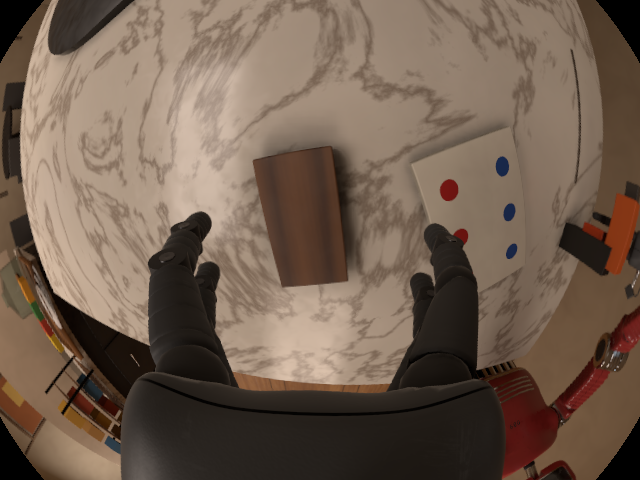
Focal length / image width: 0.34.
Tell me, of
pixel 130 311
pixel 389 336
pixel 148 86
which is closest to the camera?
pixel 148 86

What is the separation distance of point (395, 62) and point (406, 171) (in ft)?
0.420

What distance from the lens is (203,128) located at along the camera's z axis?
21.3cm

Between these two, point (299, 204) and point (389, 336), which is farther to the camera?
point (389, 336)

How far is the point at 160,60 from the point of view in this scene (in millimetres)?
171

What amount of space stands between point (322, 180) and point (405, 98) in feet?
0.435

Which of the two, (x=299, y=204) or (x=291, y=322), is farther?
(x=291, y=322)

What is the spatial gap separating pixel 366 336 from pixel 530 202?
33.7 cm

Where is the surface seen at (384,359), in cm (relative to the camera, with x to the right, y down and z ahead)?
(11.6, 21.5, 34.5)

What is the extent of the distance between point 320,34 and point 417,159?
0.180 meters

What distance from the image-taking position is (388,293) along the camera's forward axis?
0.287 meters

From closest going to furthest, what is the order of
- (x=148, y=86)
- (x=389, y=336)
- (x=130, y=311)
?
1. (x=148, y=86)
2. (x=389, y=336)
3. (x=130, y=311)

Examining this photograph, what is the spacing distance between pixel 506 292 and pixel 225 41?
0.561 metres

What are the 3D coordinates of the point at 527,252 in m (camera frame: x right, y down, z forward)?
(0.346, 0.021, 0.252)

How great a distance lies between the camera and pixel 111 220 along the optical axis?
0.267m

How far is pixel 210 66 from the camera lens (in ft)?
0.597

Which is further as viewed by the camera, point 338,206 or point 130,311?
point 130,311

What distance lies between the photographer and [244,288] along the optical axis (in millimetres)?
296

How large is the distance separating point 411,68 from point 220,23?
238mm

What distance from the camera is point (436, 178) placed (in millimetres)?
213

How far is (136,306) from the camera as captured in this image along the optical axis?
13.48 inches

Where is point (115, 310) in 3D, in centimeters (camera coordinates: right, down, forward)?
(-51.4, 17.7, 36.3)

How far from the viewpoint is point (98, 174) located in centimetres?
23.4
